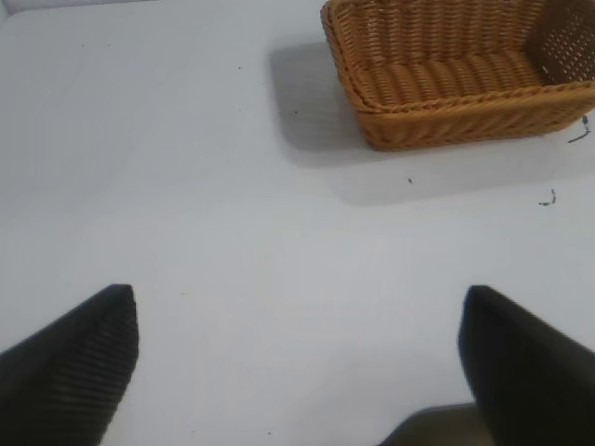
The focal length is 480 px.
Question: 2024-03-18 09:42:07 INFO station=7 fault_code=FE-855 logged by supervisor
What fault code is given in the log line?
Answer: The fault code is FE-855.

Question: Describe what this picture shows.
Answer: A brown woven basket sits near the top right of a mostly bare white surface, with two dark, blurry gripper fingers reaching in from the lower left and lower right.

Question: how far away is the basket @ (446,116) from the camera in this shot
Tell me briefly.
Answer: From where the picture was taken, the basket @ (446,116) is about 0.380 meters away.

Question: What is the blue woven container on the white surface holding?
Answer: The woven container is brown, not blue, and the part in view looks empty.

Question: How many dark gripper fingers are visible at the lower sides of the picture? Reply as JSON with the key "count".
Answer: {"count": 2}

